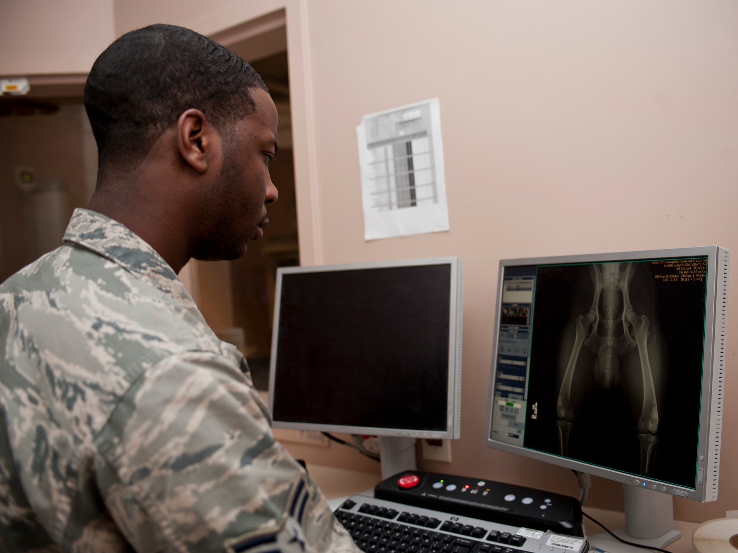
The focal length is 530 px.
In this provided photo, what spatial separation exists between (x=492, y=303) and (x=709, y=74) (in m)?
0.59

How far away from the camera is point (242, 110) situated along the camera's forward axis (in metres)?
0.73

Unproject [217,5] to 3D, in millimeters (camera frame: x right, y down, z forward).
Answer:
(-470, -843, 1638)

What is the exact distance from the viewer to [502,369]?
1021 millimetres

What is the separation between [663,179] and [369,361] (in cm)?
67

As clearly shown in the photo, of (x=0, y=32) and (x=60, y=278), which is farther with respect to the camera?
(x=0, y=32)

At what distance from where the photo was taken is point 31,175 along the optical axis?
2078 mm

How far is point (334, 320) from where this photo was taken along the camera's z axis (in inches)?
46.0

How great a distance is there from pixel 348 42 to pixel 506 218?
651mm

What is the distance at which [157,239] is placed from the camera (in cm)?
66

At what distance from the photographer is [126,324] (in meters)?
0.49

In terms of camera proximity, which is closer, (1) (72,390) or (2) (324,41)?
(1) (72,390)

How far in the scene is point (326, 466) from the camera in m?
1.45

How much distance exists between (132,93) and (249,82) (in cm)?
16

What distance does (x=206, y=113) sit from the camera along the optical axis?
2.25 ft

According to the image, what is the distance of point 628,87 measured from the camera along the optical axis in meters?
1.04

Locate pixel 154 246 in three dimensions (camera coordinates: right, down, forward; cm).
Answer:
(-27, -4, 66)

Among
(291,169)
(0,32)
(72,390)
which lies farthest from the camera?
(291,169)

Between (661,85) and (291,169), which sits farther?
(291,169)

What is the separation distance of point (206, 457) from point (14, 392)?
22 cm

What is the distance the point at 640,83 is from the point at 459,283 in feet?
1.70

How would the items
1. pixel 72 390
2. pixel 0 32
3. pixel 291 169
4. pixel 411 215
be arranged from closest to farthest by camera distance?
pixel 72 390 < pixel 411 215 < pixel 0 32 < pixel 291 169

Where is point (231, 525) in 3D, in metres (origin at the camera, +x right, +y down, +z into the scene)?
(-0.11, 0.20, 0.43)
